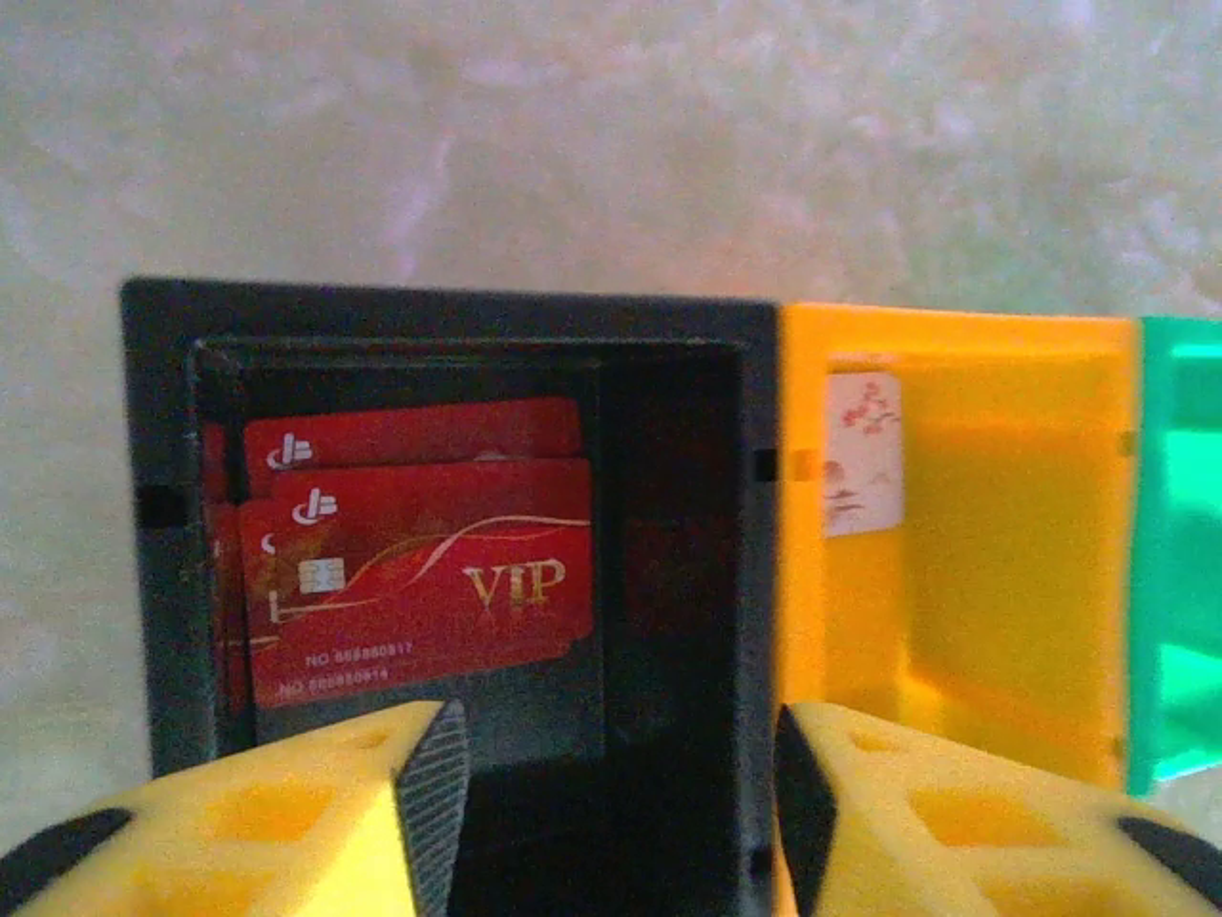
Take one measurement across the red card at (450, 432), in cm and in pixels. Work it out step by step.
Actual size ≈ 8.7 cm
Opposite edges: (248, 460), (577, 416)
Apparent size = sqrt((577 - 248)^2 + (460 - 416)^2) = 332 px
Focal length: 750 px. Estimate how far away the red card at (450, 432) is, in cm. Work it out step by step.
Depth = focal length * actual size / apparent size = 750 * 8.7 / 332 = 19.7 cm
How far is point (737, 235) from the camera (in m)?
0.240
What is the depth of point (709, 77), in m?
0.232
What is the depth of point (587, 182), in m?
0.219
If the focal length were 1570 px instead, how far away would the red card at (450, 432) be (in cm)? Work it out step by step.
Depth = focal length * actual size / apparent size = 1570 * 8.7 / 332 = 41.1 cm
